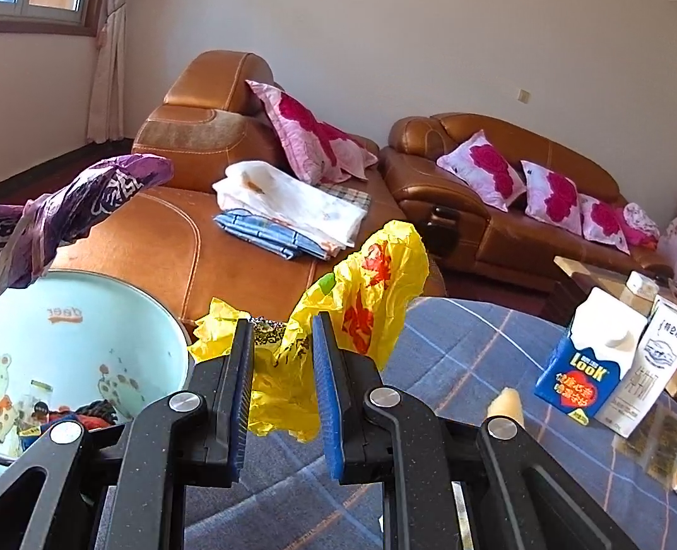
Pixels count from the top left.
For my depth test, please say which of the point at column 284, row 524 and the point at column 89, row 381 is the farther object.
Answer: point at column 89, row 381
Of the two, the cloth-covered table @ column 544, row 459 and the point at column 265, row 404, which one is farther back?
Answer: point at column 265, row 404
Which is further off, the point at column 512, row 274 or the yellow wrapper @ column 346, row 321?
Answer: point at column 512, row 274
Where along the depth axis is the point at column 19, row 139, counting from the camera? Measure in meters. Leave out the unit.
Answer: 1.365
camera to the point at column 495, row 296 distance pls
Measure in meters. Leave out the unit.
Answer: 1.906
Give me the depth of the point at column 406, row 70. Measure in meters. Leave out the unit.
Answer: 2.280
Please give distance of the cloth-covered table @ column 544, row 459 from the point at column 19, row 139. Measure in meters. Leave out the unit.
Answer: 2.177
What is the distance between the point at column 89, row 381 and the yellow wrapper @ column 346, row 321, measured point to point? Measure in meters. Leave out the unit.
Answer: 0.364
